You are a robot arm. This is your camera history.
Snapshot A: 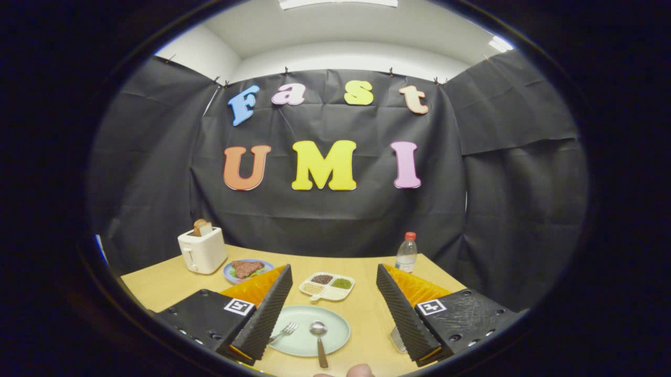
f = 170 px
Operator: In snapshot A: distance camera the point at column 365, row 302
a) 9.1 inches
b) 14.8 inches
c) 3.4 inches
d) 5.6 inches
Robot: b
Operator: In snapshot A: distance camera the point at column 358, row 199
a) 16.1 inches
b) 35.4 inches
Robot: b
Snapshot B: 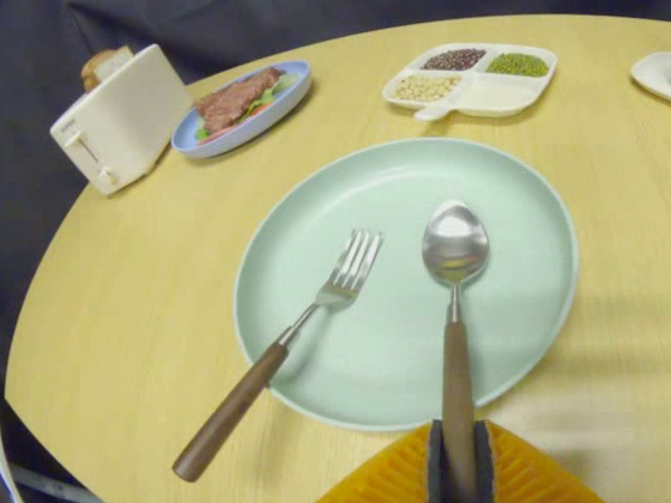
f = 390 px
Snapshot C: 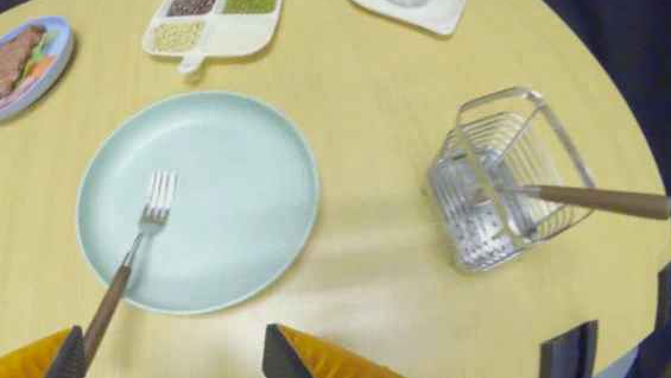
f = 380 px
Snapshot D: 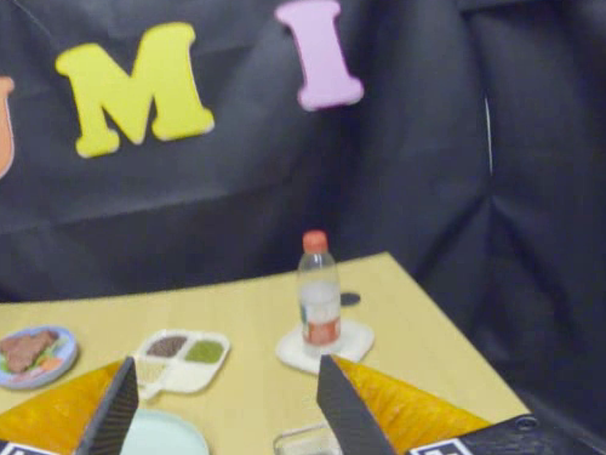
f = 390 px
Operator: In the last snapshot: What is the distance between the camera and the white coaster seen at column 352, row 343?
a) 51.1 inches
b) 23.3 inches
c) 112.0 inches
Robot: b
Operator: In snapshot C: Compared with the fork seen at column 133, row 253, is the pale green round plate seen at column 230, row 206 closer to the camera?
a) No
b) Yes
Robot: a
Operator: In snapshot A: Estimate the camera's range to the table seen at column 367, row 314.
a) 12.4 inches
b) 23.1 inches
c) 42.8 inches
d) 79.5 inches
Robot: a
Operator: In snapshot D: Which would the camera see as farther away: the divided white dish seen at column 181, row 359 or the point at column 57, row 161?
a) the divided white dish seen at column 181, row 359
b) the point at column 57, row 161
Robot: b
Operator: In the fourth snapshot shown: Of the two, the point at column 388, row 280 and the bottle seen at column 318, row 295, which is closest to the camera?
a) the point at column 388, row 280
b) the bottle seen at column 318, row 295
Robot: b
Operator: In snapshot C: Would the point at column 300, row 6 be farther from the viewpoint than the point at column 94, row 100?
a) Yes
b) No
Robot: a
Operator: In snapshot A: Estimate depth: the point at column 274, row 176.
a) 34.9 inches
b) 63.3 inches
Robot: a
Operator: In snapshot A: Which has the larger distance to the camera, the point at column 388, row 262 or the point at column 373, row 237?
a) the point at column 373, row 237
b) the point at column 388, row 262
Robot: a
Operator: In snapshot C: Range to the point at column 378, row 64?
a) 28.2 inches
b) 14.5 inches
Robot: b
